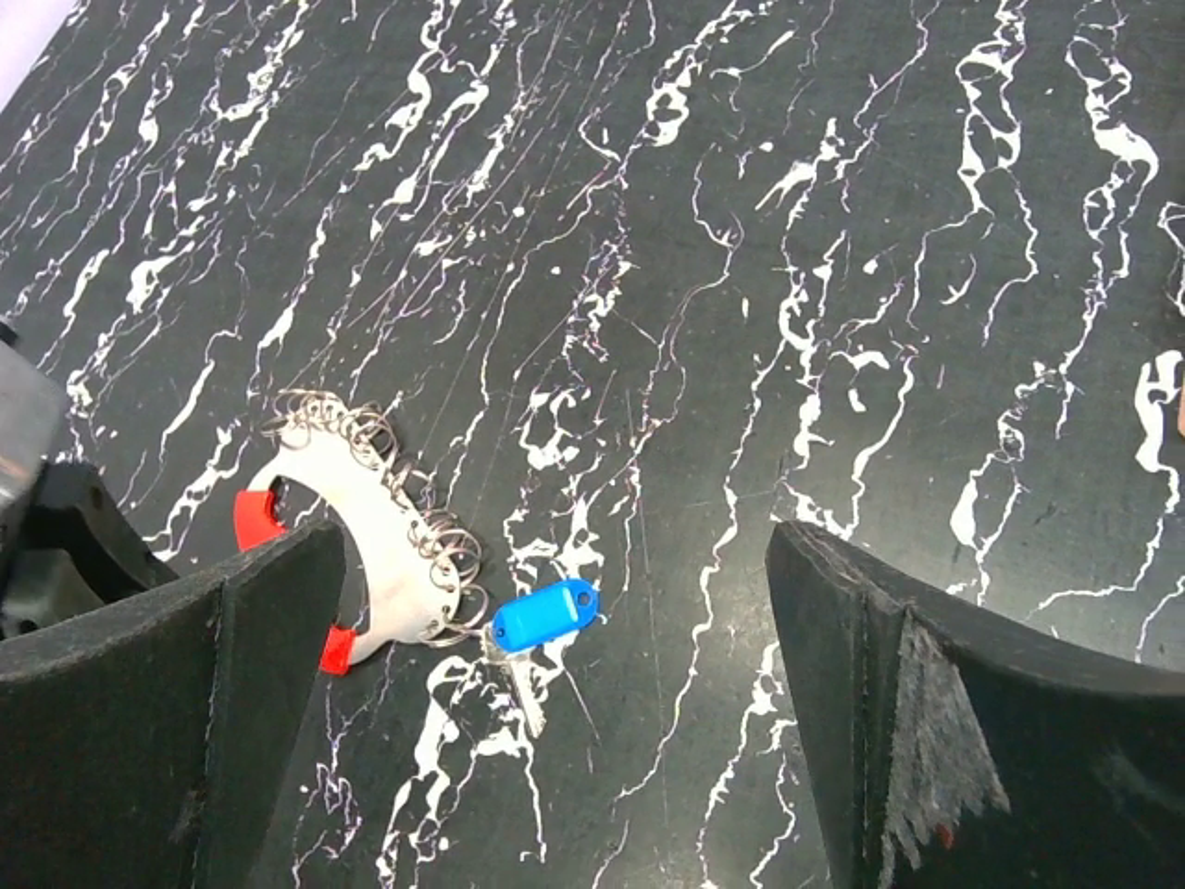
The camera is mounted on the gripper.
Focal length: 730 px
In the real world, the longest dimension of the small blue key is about 0.049m.
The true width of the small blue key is 0.021m.
